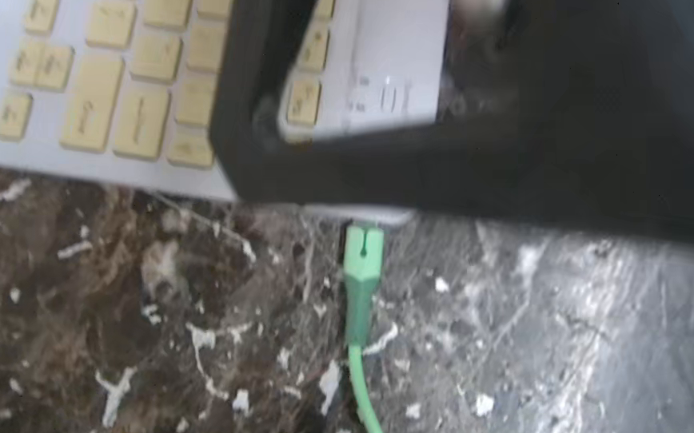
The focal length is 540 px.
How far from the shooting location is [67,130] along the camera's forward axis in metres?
0.166

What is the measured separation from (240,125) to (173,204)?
89mm

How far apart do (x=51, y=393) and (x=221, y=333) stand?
0.051 metres

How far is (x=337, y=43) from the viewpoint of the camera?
6.54 inches

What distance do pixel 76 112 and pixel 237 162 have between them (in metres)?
0.103

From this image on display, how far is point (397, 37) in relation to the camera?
16.6cm

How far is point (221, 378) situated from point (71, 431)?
4.4 centimetres

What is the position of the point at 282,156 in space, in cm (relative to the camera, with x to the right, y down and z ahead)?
(-1.0, -0.9, 8.1)

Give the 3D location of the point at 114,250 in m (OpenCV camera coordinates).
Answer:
(-0.070, 0.009, 0.165)

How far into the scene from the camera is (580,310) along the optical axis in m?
0.158

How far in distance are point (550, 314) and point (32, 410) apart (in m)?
0.152

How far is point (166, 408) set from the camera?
0.158 m

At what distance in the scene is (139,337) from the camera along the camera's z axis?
0.529 ft

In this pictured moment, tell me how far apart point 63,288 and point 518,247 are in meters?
0.136

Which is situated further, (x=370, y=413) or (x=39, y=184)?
(x=39, y=184)

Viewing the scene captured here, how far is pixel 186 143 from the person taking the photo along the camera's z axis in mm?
163

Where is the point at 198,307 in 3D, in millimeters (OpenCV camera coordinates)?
(-44, 25, 162)

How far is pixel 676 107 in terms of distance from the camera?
0.111 ft

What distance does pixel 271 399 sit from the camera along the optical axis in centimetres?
15.8
